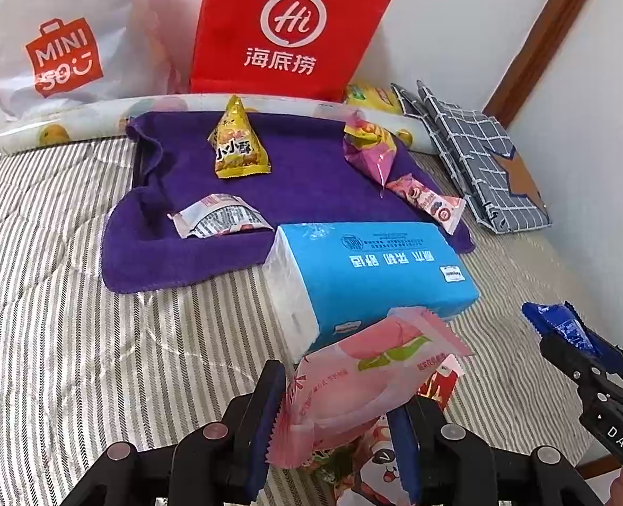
- Point (290, 505) or point (594, 387): which one is nearer the camera? Answer in JSON.
- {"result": "point (594, 387)"}
- How far does point (355, 154) lie from the point of view of this shot in inches? A rough figure will do. Answer in JSON.
- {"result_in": 15}
- Checking: how far is point (156, 476) from my camera right now in inches? A rough figure will do. Answer in JSON.
- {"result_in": 2}
- How far from the camera would you say point (290, 264) is in inches? A rough figure will do. Answer in JSON.
- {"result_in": 8}
